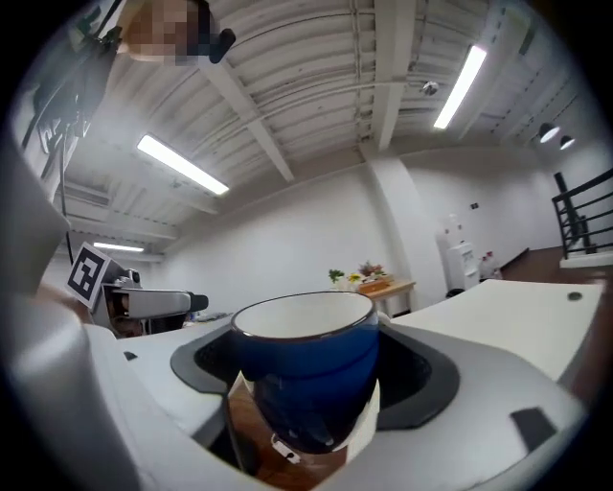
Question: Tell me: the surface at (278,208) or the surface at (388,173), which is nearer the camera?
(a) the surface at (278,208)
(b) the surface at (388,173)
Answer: b

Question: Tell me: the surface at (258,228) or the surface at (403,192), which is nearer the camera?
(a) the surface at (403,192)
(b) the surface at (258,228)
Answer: a

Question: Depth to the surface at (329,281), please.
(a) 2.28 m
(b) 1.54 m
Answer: a

